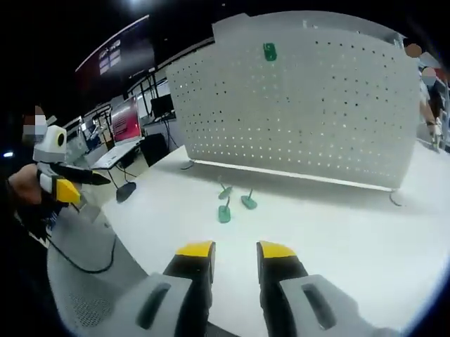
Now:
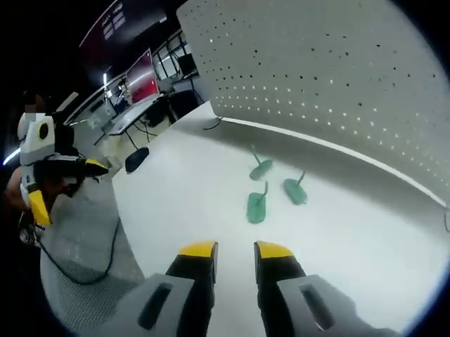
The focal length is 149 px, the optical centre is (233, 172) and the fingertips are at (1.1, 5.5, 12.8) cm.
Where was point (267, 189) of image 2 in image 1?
[228, 202]
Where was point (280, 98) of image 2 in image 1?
[246, 144]
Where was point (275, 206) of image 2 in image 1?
[236, 212]
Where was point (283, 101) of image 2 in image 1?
[248, 146]
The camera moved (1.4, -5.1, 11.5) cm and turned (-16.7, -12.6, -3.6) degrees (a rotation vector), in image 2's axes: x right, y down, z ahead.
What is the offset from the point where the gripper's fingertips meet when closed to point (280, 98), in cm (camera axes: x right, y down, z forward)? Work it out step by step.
Match in image 1: (246, 144)
Lens distortion: too large to triangulate
Depth by eye ≈ 24.4 cm
Right of the camera ≈ 8.8 cm
Down from the camera ≈ -13.8 cm
Offset = (right, down, depth) - fingertips = (8.8, -13.8, 24.4) - (1.1, 5.5, 12.8) = (7.7, -19.3, 11.6) cm
Between the fingers? no
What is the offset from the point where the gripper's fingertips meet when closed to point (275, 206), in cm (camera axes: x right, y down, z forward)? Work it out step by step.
Match in image 1: (236, 212)
Lens distortion: small
With the camera's turn undone = (236, 212) rotated by (16.7, 12.6, 3.6) degrees = (268, 169)
Parallax in y = 169 - 206 = -37 px
Pixels from centre = 169 - 172 = -3 px
Depth = (focal length · move down - pixels from centre · move ahead) / parallax = (149 · (-5.1) - (-3) · 11.5) / (-37) = (-759.9 - (-34.5)) / (-37) = -725.4 / (-37) = 19.6 cm
Right of the camera ≈ 5.7 cm
Down from the camera ≈ 4.6 cm
Offset = (right, down, depth) - fingertips = (5.7, 4.6, 19.6) - (1.1, 5.5, 12.8) = (4.6, -0.9, 6.8) cm
Between the fingers? no
